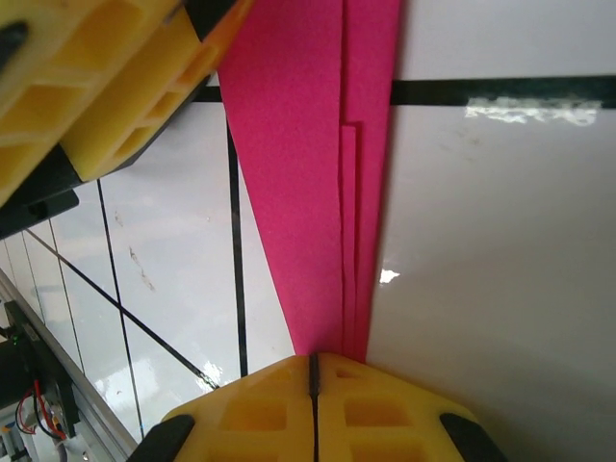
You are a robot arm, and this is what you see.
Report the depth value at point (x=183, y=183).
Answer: In camera coordinates, point (x=183, y=183) has a depth of 12 centimeters.
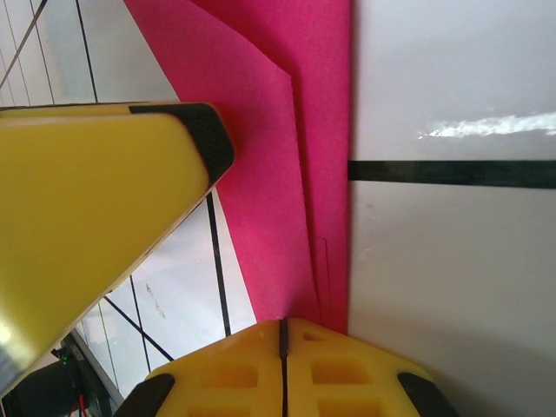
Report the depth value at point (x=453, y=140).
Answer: In camera coordinates, point (x=453, y=140) has a depth of 5 centimeters.
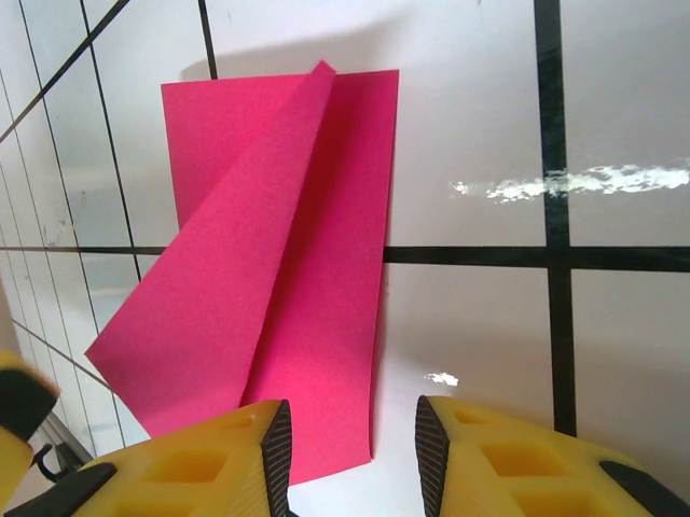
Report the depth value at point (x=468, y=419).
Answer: In camera coordinates, point (x=468, y=419) has a depth of 8 centimeters.
